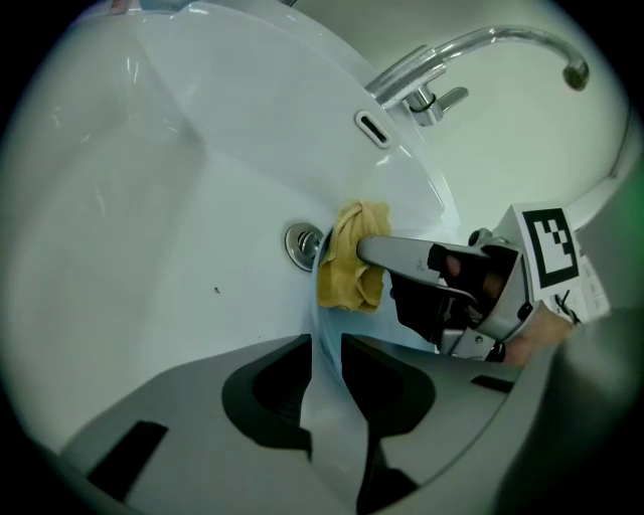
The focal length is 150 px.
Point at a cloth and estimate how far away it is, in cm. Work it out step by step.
Pixel: (349, 283)
Edge pixels: (346, 309), (360, 201)
Apparent size = sqrt((360 - 346)^2 + (309 - 201)^2) = 109 px
Actual size: about 10.6 cm
Distance from the camera = focal length * actual size / apparent size = 150 * 10.6 / 109 = 14.6 cm
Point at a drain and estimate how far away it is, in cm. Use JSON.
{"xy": [303, 238], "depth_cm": 16.2}
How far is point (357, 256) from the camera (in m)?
0.14
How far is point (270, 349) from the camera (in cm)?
8.0
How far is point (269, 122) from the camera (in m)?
0.11
